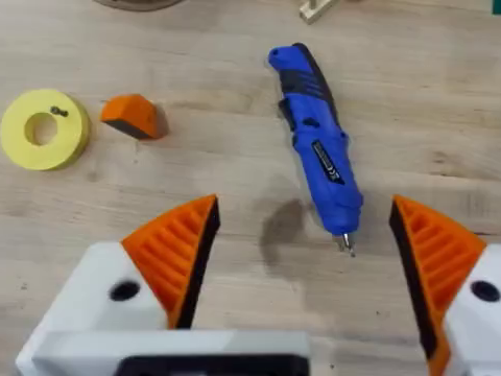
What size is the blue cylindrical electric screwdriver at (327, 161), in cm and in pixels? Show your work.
Physical span ≈ 19.8 cm
Endpoints: (286, 47), (353, 232)
Apparent span = √((353 - 286)² + (232 - 47)²) = 197 px
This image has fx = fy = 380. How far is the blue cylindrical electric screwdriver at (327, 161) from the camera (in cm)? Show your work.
Distance = focal length · physical span / apparent span = 380 · 19.8 / 197 = 38.2 cm
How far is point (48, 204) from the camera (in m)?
0.415
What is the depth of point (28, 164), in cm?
40.4
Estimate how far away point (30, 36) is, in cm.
43.4
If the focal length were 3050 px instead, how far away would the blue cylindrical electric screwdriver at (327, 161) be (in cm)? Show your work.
Distance = focal length · physical span / apparent span = 3050 · 19.8 / 197 = 306.5 cm
